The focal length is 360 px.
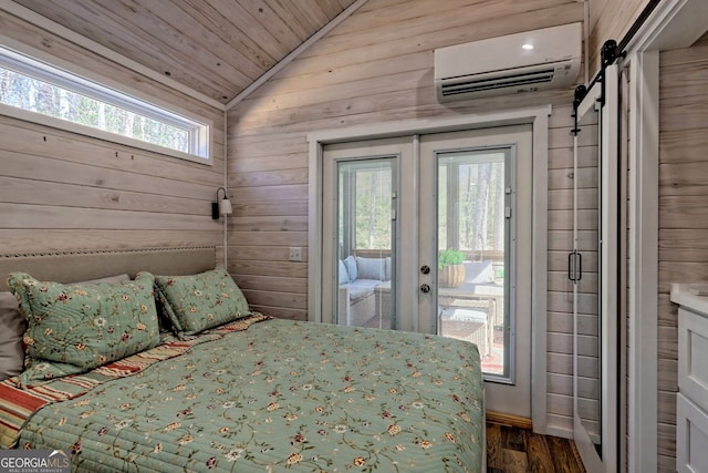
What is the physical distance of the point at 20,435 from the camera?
118 centimetres

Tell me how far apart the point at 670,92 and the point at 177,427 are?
211 cm

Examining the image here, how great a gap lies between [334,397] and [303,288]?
153cm

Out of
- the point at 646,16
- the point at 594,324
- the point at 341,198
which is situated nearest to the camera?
the point at 646,16

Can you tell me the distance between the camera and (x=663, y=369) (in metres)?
1.38

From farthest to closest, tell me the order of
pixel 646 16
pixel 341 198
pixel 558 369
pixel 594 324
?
pixel 341 198 → pixel 558 369 → pixel 594 324 → pixel 646 16

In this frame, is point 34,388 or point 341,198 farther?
point 341,198

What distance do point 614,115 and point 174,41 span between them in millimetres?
2481

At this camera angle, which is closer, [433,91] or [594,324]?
[594,324]

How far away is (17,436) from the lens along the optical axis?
1182mm

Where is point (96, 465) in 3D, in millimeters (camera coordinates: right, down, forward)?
(-745, 663, 1031)

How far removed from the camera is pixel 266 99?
2916mm

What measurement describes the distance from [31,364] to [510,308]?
2537 millimetres

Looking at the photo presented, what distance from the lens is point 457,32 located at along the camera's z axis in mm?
2357

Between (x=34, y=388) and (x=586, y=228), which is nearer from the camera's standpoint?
(x=34, y=388)

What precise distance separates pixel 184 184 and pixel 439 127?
1893 millimetres

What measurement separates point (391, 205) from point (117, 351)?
6.03ft

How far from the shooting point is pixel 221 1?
2.16m

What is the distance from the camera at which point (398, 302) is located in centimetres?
261

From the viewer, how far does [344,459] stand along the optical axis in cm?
93

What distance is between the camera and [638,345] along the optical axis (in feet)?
4.61

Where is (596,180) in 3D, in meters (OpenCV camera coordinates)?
(1.22, -0.28, 1.80)

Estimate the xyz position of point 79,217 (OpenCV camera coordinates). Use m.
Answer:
(-1.55, -0.11, 2.00)
